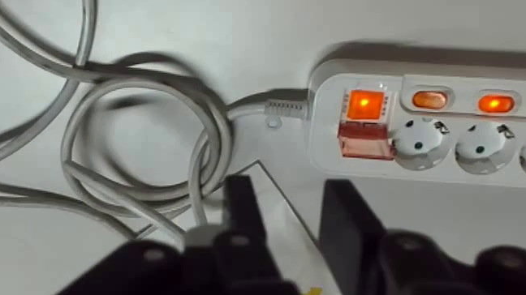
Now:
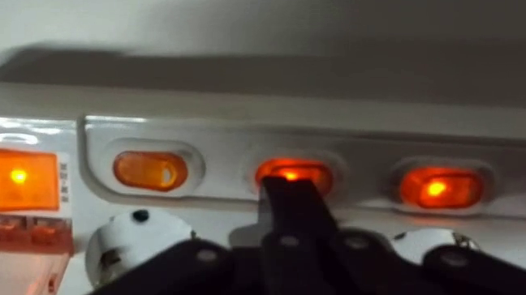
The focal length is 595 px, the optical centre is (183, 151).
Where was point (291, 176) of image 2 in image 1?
[495, 102]
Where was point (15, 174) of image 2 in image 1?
[362, 102]
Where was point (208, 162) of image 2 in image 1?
[456, 96]
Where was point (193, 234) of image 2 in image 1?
[446, 129]
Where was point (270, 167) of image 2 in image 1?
[486, 98]
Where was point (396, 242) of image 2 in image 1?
out of view
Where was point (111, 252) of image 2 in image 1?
[394, 141]
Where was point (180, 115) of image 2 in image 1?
[446, 75]
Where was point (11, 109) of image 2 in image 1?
[365, 72]
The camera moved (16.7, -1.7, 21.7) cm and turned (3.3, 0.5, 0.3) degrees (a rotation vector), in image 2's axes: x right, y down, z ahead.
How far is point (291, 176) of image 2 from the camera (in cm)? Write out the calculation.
Match in image 1: (495, 102)
Lens distortion: small
With the camera's turn undone = (495, 102) rotated by (-3.3, -0.5, -0.3) degrees = (487, 135)
Shift in x = 487 - 291 = 196 px
Pixels from centre = 487 - 183 = 304 px
Depth = (focal length × move right - pixels from centre × move ahead) / shift = (595 × 16.7 - 304 × 21.7) / 196 = (9936.5 - 6596.8) / 196 = 3339.7 / 196 = 17.0 cm
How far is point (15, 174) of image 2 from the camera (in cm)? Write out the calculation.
Match in image 1: (362, 102)
Lens distortion: small
With the camera's turn undone = (362, 102) rotated by (-3.3, -0.5, -0.3) degrees = (356, 136)
Shift in x = 356 - 15 = 341 px
Pixels from centre = 356 - 183 = 173 px
Depth = (focal length × move right - pixels from centre × move ahead) / shift = (595 × 16.7 - 173 × 21.7) / 341 = (9936.5 - 3754.1) / 341 = 6182.4 / 341 = 18.1 cm
